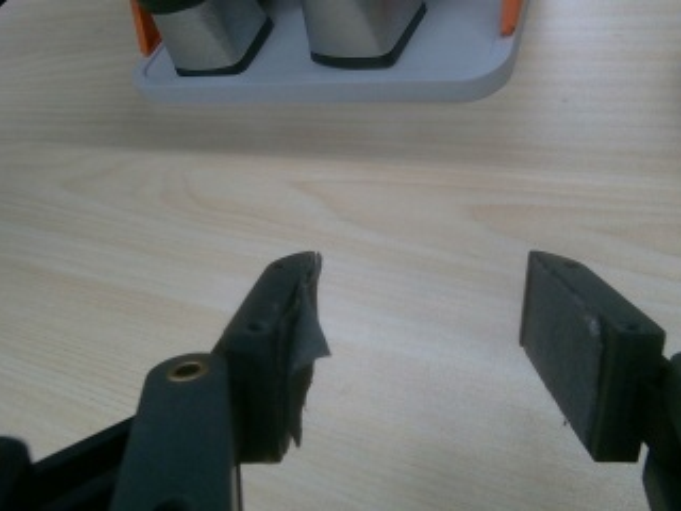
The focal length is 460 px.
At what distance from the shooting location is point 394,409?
0.500 feet

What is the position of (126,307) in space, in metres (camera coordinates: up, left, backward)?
(-0.024, 0.096, -0.217)

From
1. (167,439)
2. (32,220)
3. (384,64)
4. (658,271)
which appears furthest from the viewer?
(32,220)

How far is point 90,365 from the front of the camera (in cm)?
20.6

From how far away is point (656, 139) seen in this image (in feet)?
0.56

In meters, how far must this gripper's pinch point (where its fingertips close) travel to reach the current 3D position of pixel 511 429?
0.06

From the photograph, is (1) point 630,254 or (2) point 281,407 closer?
(2) point 281,407

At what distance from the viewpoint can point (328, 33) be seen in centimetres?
22.6

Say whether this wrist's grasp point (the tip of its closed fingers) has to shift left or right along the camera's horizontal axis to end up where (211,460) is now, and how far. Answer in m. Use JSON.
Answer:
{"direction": "left", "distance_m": 0.032}

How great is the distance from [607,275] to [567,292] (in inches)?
3.39

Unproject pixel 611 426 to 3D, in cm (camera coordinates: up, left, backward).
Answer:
(-2.7, -4.3, -7.0)

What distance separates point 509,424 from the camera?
0.14 meters

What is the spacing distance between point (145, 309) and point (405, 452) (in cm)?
13.2

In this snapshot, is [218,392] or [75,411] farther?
[75,411]

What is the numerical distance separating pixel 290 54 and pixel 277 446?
24.0 centimetres

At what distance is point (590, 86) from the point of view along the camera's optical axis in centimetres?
19.5

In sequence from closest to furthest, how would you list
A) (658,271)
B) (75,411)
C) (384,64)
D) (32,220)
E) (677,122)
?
(658,271) → (677,122) → (75,411) → (384,64) → (32,220)

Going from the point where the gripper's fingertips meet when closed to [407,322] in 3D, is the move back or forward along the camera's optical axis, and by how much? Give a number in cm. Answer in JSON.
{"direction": "forward", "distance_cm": 5.6}

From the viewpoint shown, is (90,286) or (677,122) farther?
(90,286)

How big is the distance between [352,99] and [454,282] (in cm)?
12.0

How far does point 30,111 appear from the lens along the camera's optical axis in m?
0.35

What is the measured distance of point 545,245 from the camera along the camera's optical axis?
0.16m

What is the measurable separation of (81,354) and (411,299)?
14.7cm

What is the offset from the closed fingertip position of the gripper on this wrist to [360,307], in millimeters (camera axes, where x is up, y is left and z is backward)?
(-13, 10, -65)

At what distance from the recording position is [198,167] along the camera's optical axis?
25.4 cm

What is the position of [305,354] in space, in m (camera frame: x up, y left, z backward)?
(-0.018, 0.006, -0.085)

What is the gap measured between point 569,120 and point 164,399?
19.0 centimetres
